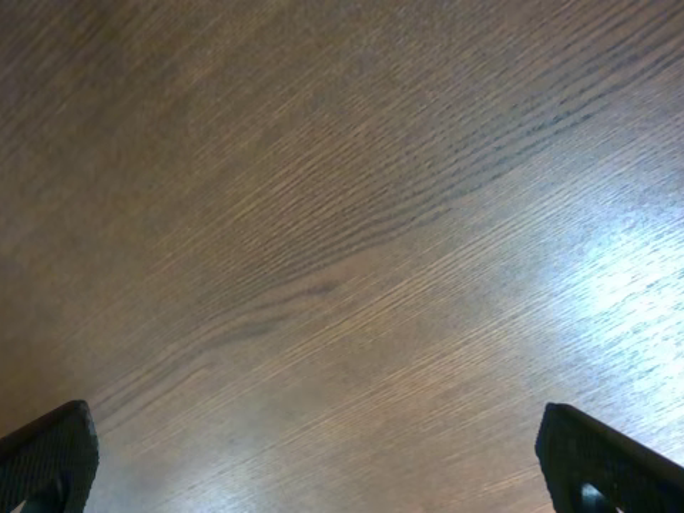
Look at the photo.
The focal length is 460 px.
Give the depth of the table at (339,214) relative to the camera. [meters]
~0.257 m.
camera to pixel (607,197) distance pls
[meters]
~0.249 m.
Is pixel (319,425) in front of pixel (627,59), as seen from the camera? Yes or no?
No.
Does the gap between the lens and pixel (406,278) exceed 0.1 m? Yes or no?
Yes.
